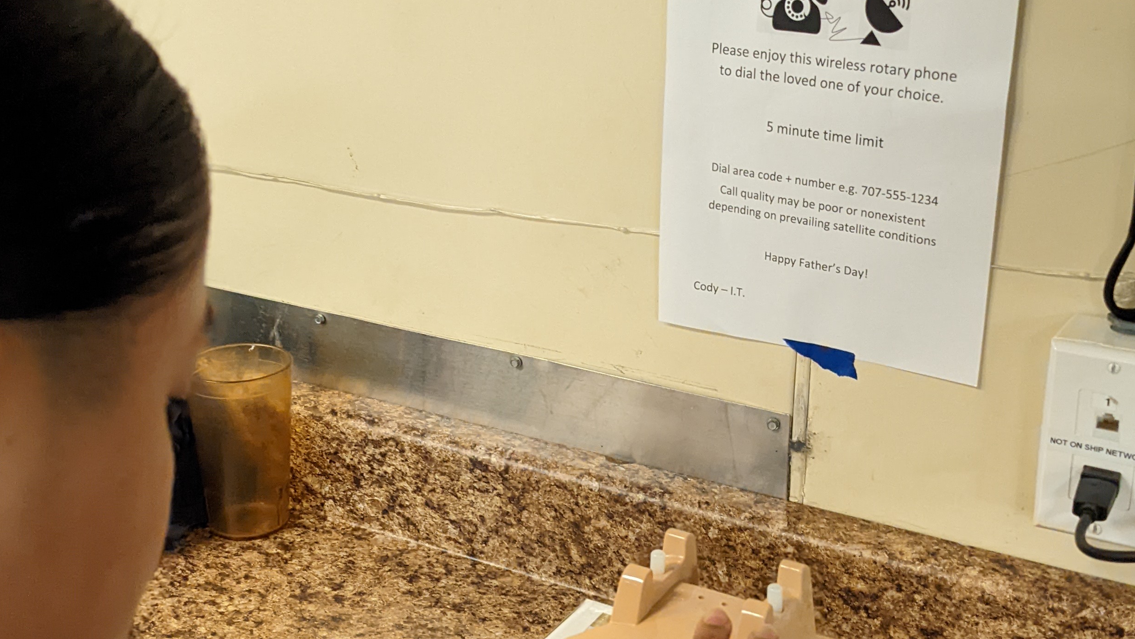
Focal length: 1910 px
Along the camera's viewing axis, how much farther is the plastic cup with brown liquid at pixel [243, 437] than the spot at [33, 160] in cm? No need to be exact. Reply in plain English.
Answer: Depth difference is 57 centimeters.
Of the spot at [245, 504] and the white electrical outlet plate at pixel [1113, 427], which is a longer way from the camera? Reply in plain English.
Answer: The spot at [245, 504] sits farther back.
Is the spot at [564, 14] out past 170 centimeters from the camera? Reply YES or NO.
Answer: NO
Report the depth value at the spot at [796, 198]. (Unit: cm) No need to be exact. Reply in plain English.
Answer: Depth: 104 centimeters.
